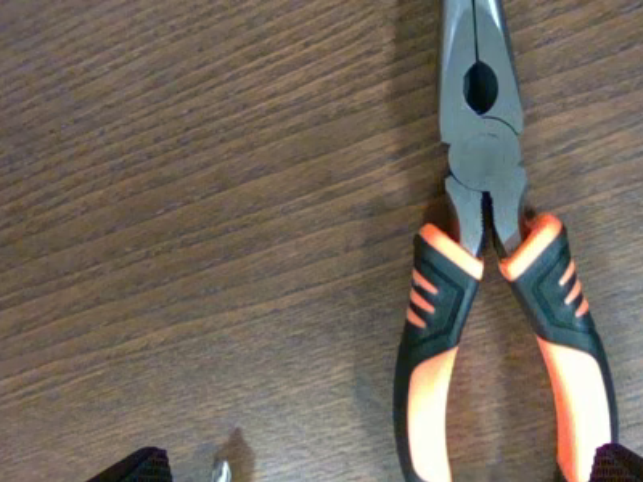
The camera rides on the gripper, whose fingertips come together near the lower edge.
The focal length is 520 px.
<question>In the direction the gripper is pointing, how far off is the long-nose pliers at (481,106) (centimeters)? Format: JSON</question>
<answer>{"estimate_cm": 5.4}</answer>
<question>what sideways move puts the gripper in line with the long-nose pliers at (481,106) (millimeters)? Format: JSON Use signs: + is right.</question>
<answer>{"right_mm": 23}</answer>
